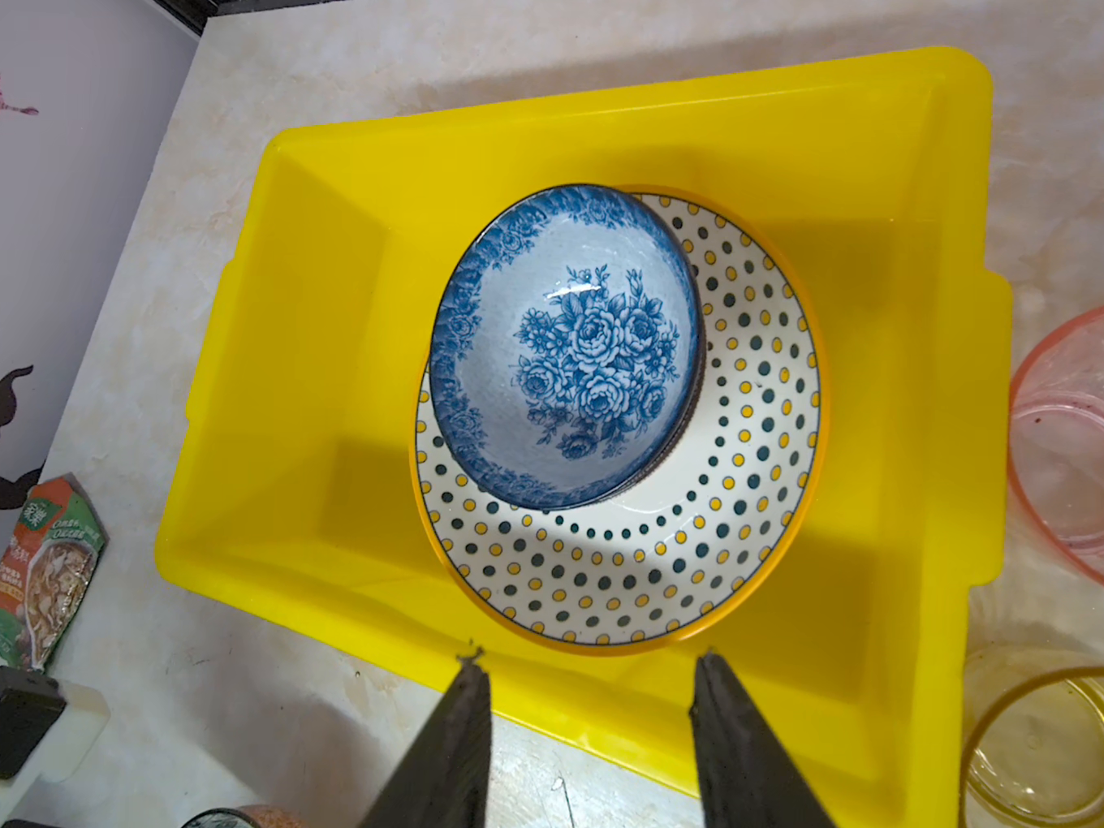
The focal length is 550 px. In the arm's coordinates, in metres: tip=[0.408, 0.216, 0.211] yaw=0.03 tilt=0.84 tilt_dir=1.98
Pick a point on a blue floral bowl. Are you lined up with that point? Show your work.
Blue floral bowl: pixel (565, 343)
Where the gripper would land if lowered straight down: (713, 614)
Offset right in the picture ≈ -0.061 m
Offset up in the picture ≈ 0.110 m
Picture right, in the arm's axes = (cos(yaw), sin(yaw)) = (cos(0.03), sin(0.03)) = (1.000, 0.030)
Picture up, in the arm's axes = (-sin(yaw), cos(yaw)) = (-0.030, 1.000)
Move = offset right * picture right + offset up * picture up = -0.061 * (1.000, 0.030) + 0.110 * (-0.030, 1.000) = (-0.064, 0.108) m
New position = tip + move = (0.408, 0.216) + (-0.064, 0.108) = (0.344, 0.324) m
Distance to move = sqrt((-0.064)^2 + 0.108^2) = 0.126 m
Lined up (within 0.02 m)? 0.126 >= 0.02, so no
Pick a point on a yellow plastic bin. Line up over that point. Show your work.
Yellow plastic bin: pixel (304, 335)
Where the gripper would land if lowered straight down: (713, 614)
Offset right in the picture ≈ -0.251 m
Offset up in the picture ≈ 0.148 m
Picture right, in the arm's axes = (cos(yaw), sin(yaw)) = (cos(0.03), sin(0.03)) = (1.000, 0.030)
Picture up, in the arm's axes = (-sin(yaw), cos(yaw)) = (-0.030, 1.000)
Move = offset right * picture right + offset up * picture up = -0.251 * (1.000, 0.030) + 0.148 * (-0.030, 1.000) = (-0.255, 0.140) m
New position = tip + move = (0.408, 0.216) + (-0.255, 0.140) = (0.153, 0.356) m
Distance to move = sqrt((-0.255)^2 + 0.140^2) = 0.291 m
Lined up before moving (within 0.02 m)? 0.291 >= 0.02, so no
